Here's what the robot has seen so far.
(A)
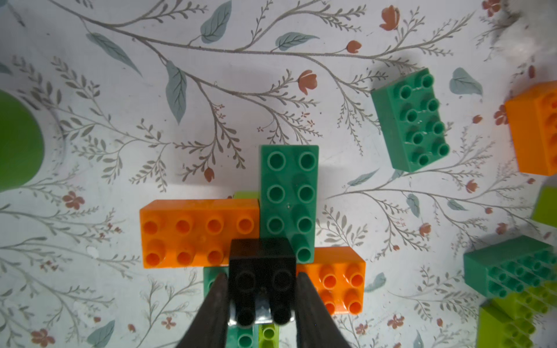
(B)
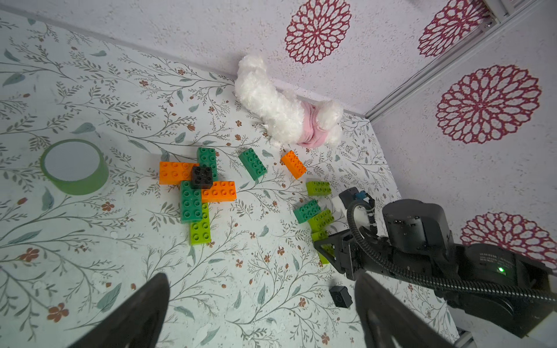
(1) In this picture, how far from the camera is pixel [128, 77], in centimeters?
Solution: That's 39.8cm.
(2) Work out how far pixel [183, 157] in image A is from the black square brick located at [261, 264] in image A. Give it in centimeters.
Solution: About 10.1cm.
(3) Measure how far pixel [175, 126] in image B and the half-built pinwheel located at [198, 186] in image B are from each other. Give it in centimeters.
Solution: It comes to 15.3cm.
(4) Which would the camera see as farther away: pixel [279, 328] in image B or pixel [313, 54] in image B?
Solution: Pixel [313, 54] in image B is further away.
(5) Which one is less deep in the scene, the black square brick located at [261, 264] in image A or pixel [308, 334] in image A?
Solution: Going with pixel [308, 334] in image A.
